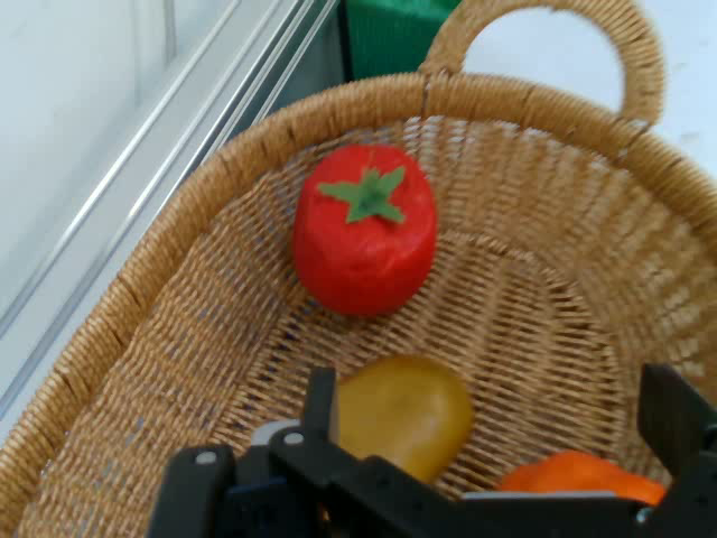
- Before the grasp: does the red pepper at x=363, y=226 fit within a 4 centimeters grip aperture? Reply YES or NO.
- NO
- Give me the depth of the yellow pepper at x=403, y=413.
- 25.4 centimeters
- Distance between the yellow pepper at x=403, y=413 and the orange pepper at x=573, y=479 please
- 6.2 centimeters
